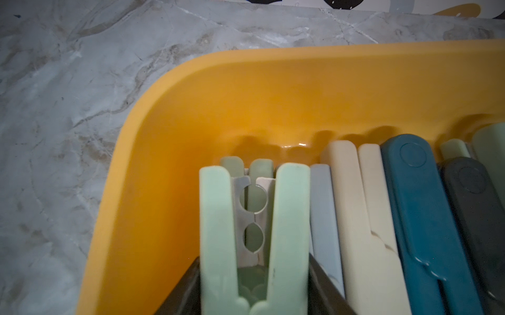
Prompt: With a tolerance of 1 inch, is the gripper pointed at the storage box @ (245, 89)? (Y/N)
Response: N

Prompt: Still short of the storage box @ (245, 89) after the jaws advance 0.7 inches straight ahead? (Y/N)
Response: Y

